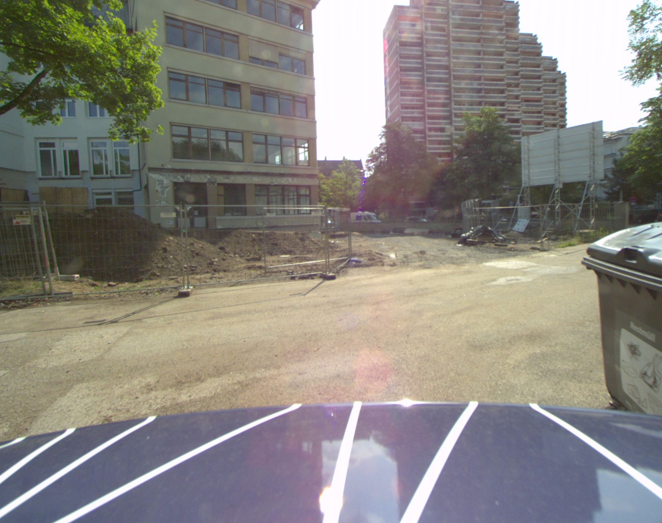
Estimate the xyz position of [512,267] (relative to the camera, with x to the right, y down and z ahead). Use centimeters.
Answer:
(651, 21, 1176)

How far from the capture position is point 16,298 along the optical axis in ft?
25.3

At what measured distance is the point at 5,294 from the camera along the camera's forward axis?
25.9 feet

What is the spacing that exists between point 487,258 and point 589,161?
1156cm

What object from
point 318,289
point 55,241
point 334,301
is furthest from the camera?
point 55,241

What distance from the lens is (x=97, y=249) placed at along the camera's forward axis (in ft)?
34.9

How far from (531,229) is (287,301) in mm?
18336

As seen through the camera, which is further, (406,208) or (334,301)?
(406,208)

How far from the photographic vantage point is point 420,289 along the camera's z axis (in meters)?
8.11

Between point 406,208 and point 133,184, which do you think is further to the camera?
point 406,208

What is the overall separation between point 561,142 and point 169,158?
26.2 m

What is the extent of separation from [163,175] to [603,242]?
87.9 ft

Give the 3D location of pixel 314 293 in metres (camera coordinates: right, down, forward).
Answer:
(-0.35, 0.73, 8.32)

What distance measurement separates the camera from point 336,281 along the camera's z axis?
9688 mm

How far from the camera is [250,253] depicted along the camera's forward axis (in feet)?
49.2

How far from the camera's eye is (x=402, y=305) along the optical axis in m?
6.67

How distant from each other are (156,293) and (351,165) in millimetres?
43389

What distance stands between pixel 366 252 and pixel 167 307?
10620 mm

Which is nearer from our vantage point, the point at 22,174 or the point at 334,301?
the point at 334,301

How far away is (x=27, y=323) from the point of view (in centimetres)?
663

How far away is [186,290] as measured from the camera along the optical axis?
804 cm

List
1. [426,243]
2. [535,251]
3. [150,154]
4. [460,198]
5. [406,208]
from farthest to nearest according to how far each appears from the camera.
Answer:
[406,208] → [460,198] → [150,154] → [426,243] → [535,251]

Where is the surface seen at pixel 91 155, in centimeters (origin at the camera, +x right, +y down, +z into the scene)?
(-1920, -869, 2886)
